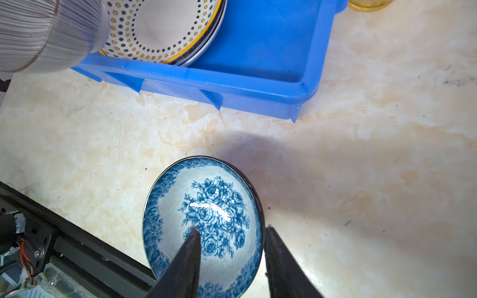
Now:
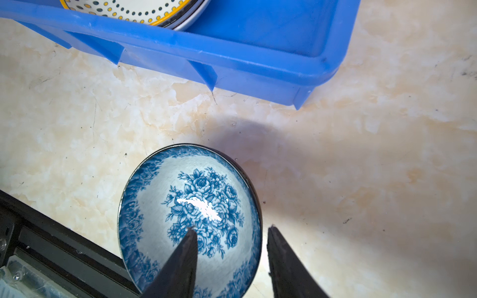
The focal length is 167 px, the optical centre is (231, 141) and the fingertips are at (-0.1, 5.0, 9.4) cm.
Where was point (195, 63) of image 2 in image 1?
[203, 91]
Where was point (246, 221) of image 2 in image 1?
[251, 224]
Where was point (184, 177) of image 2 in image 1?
[197, 186]
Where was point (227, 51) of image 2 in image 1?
[228, 80]
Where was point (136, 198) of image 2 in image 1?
[157, 204]
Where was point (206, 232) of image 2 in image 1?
[217, 235]
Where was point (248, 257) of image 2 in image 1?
[253, 253]
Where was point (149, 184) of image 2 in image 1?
[167, 192]
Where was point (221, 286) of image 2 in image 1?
[231, 281]
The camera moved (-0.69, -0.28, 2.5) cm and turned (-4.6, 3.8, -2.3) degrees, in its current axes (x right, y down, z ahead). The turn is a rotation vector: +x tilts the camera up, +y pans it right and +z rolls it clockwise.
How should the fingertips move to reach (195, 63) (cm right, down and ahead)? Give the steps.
In image 1: (203, 91)
Lens distortion: small, but non-square pixels can throw off triangulation
Depth by eye: about 14.4 cm
Right of the camera: about -3.1 cm
Down from the camera: about -6.3 cm
From the fingertips = (right, down, depth) - fingertips = (-3.1, -6.3, 14.4) - (-0.1, 5.0, 9.4) = (-3.0, -11.3, 5.0) cm
Would closing now pinch that exact spot? no
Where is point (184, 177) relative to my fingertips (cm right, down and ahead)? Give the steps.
In image 1: (197, 186)
Lens distortion: small
Corrected for the turn = (197, 186) rotated by (4.6, -3.8, 2.3) degrees = (184, 171)
Parallax in y = 171 - 177 = -6 px, too small to triangulate
Depth by eye: about 16.4 cm
Right of the camera = (x - centre x) * depth / focal length = (184 - 231) * 16.4 / 167 = -4.6 cm
Down from the camera = (y - centre y) * depth / focal length = (177 - 141) * 16.4 / 167 = 3.5 cm
From the fingertips = (right, down, depth) - fingertips = (-4.6, 3.5, 16.4) - (-0.1, 5.0, 9.4) = (-4.5, -1.5, 7.0) cm
Would closing now pinch that exact spot? no
